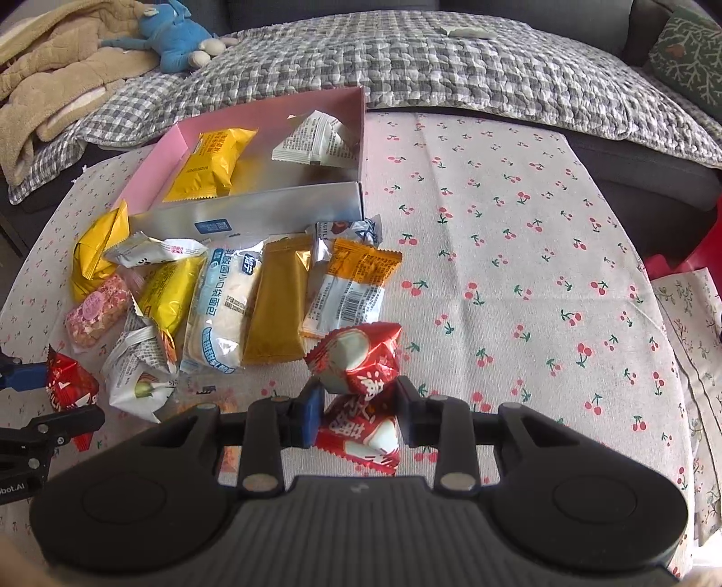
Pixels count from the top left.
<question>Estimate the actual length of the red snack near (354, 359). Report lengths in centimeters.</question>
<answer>Looks like 3.9 centimetres.</answer>
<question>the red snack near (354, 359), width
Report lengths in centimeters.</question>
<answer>I'd say 2.7 centimetres.</answer>
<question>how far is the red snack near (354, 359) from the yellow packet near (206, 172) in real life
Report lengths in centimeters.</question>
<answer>Estimated: 25.1 centimetres.</answer>
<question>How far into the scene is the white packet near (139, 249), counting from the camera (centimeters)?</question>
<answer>20.7 centimetres or so.</answer>
